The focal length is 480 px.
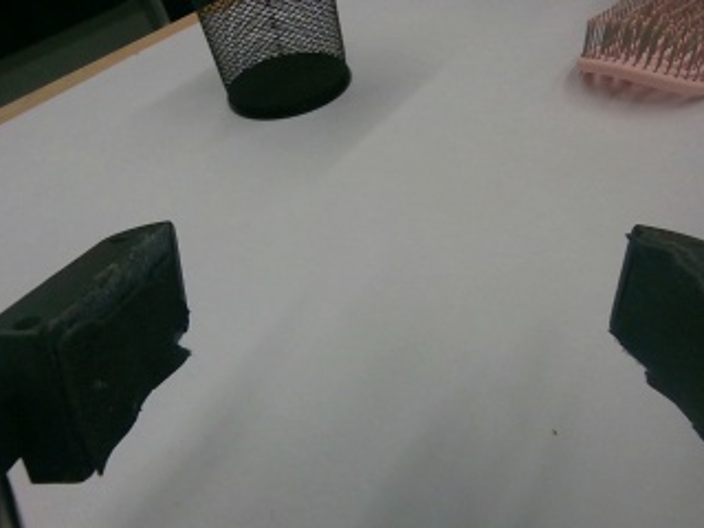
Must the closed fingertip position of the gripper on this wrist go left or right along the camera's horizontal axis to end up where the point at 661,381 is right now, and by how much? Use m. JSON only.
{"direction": "right", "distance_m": 0.037}

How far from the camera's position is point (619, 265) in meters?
0.17

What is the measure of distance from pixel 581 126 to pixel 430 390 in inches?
6.61

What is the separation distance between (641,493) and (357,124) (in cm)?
22.2

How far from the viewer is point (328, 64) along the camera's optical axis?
0.979 ft

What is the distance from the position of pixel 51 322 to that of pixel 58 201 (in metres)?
0.25

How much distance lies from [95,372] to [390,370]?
104mm

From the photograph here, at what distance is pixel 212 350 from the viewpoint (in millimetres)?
179

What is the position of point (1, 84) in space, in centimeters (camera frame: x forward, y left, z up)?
(141.4, 102.1, 52.3)

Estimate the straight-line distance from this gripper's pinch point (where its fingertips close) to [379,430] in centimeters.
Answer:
5.9

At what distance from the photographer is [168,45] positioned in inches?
16.96

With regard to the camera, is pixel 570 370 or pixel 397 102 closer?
pixel 570 370

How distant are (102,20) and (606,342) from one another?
185.0 cm

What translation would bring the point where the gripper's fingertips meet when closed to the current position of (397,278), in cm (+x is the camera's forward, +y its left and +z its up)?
(7.7, -0.4, -0.4)

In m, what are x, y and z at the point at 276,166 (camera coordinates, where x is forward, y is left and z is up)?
(0.260, 0.041, 0.053)

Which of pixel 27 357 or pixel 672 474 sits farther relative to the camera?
pixel 672 474

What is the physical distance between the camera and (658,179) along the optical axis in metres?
0.20

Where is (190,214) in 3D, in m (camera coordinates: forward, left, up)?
(0.242, 0.081, 0.025)

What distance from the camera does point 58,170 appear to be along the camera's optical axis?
0.982ft

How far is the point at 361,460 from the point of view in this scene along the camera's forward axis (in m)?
0.14

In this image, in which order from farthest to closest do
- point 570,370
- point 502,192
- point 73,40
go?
point 73,40
point 502,192
point 570,370

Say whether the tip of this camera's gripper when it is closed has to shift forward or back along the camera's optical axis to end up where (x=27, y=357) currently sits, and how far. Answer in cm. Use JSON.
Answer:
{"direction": "back", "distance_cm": 4.8}

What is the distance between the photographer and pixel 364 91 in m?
0.30

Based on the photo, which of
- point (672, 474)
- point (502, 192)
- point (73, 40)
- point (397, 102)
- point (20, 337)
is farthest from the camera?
point (73, 40)

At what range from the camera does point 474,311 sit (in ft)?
0.56

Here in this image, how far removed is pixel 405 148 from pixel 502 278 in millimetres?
102

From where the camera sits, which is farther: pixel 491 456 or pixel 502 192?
pixel 502 192
